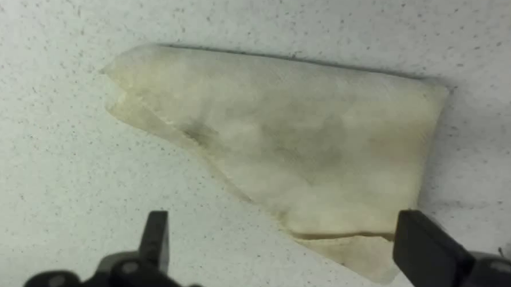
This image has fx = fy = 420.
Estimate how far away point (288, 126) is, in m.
0.282
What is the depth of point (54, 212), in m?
0.385
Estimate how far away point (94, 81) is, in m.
0.296
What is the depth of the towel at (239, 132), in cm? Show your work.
Actual size ≈ 22.1 cm
Endpoints: (115, 96), (421, 185)
Size in the image = sqrt((421 - 115)^2 + (185 - 96)^2) = 319 px
Distance from the camera = focal length * actual size / size in the image = 420 * 22.1 / 319 = 29.1 cm
